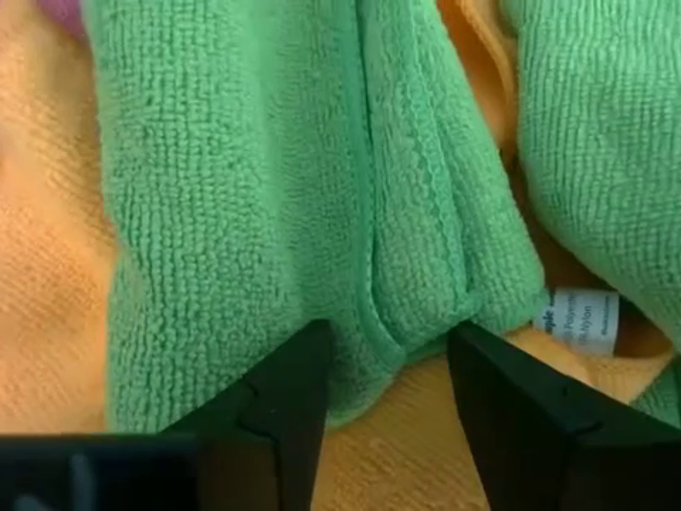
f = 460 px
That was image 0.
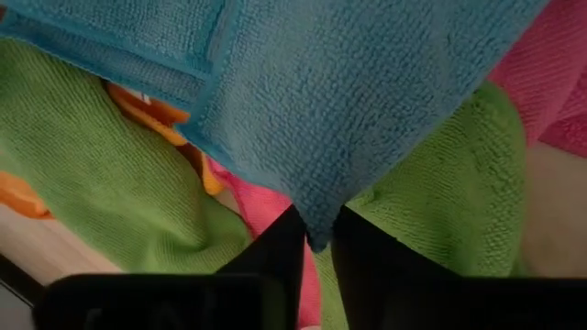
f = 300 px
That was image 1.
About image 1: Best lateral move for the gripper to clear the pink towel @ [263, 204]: right.
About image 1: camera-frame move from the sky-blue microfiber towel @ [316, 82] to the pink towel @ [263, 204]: 2.5 centimetres left, 4.7 centimetres down and 9.2 centimetres forward
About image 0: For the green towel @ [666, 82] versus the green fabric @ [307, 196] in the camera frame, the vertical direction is up.
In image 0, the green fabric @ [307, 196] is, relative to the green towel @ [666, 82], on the left.
